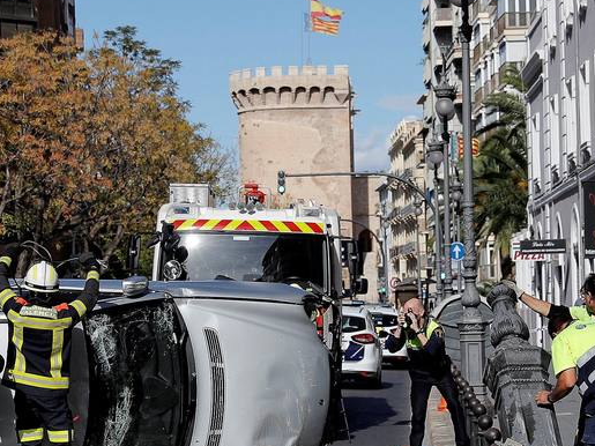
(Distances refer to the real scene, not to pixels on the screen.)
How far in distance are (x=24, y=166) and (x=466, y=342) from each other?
29.5m

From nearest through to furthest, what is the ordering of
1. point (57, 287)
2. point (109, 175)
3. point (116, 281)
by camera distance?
point (57, 287) → point (116, 281) → point (109, 175)

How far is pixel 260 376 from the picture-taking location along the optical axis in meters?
11.5

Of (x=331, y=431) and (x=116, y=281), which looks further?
(x=116, y=281)

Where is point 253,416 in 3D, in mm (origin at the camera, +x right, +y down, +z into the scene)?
(-315, 1386, 11490)

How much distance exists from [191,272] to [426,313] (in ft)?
12.8

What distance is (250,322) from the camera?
11544 millimetres

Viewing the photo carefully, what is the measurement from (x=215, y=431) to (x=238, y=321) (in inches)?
31.5

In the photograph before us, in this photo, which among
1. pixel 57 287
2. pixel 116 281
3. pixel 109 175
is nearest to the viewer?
pixel 57 287

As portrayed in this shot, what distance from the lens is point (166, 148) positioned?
53.6 meters

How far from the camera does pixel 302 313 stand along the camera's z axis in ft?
38.7

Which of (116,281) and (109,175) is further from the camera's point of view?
(109,175)

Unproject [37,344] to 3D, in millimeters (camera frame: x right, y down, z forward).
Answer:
(-1884, 883, 11610)

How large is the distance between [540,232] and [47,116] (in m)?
17.3

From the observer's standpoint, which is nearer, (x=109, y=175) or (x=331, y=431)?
(x=331, y=431)

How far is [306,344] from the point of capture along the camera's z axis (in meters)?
11.8

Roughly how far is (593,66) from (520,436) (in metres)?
29.7

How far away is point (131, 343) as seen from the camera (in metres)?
12.3

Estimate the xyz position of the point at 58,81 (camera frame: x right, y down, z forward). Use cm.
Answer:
(-711, -420, 4797)

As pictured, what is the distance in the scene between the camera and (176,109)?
5541 cm

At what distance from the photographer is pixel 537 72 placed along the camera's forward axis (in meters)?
51.4

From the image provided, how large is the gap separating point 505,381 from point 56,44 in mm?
46764

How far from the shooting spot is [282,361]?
38.2 ft
